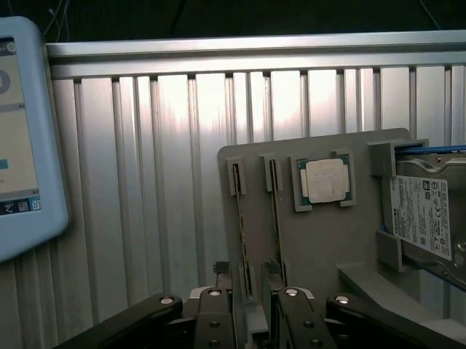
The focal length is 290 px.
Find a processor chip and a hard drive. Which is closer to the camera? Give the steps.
Processor chip: at (325, 181), depth ≈ 29.1 cm
Hard drive: at (422, 214), depth ≈ 23.9 cm
Comparison: 23.9 < 29.1
Closer to the camera: hard drive
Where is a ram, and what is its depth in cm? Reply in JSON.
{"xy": [242, 233], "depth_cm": 30.0}
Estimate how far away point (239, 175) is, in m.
0.28
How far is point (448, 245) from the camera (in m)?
0.21
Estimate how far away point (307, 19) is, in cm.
108.6
